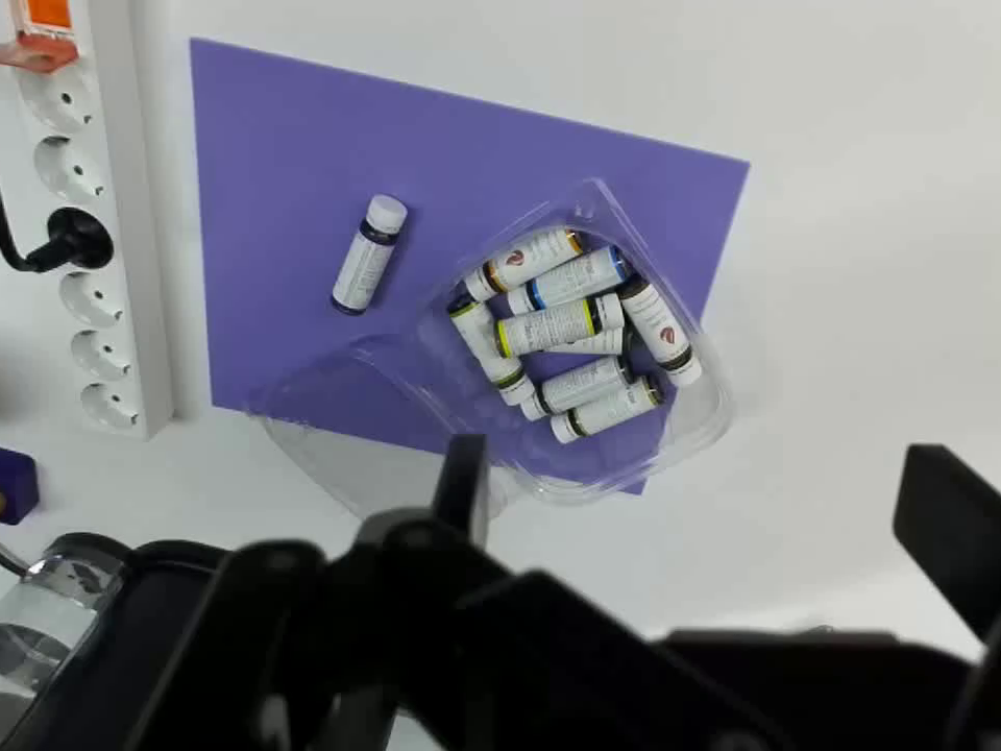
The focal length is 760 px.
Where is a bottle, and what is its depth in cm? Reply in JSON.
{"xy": [385, 217], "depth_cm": 46.4}
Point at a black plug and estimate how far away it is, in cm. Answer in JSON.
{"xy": [78, 243], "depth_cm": 45.8}
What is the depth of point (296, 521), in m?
0.64
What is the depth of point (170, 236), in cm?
50.6
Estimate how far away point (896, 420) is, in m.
0.54
